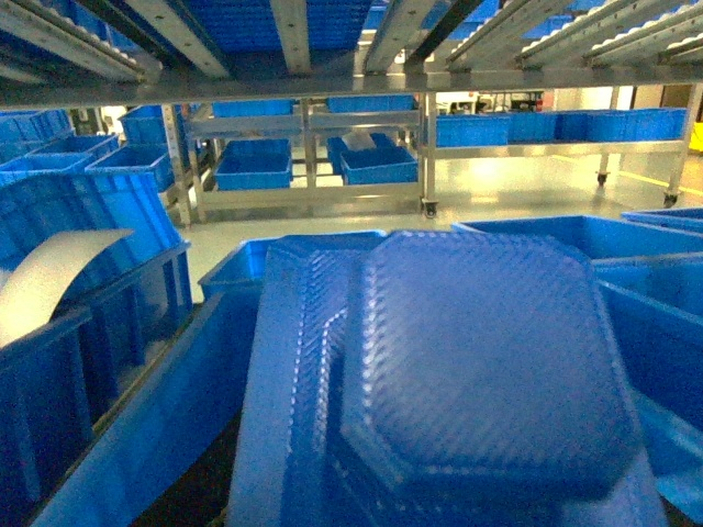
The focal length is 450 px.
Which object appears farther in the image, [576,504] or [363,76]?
[363,76]

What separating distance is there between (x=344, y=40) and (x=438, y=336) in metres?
0.744

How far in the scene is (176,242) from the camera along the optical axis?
3.070ft

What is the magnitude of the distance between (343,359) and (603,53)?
0.955 metres

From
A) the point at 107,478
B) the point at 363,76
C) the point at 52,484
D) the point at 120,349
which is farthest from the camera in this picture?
the point at 363,76

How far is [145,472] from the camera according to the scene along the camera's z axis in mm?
271

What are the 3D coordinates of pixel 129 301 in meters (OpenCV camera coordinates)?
(-0.358, 0.043, 0.679)

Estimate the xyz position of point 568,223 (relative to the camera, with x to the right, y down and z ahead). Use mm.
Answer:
(504, -123, 1087)

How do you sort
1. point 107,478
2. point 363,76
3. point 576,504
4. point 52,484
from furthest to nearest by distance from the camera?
point 363,76, point 52,484, point 107,478, point 576,504

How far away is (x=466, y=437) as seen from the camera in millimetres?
63

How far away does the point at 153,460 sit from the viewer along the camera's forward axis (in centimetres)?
28.4

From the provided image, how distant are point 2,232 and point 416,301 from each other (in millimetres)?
667

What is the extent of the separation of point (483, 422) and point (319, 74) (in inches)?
33.09

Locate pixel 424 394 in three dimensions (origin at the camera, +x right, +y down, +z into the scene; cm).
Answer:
(0.9, 1.8, 6.5)

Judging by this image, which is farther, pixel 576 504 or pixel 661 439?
pixel 661 439

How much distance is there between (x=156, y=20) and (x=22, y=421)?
45.0cm

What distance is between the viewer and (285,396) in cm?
7.8

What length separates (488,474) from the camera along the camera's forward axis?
0.200ft

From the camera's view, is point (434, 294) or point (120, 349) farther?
point (120, 349)

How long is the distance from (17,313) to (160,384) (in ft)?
0.937

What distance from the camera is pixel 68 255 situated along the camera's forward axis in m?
0.515

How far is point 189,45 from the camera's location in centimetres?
62.2

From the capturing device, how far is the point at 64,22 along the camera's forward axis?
0.520 m
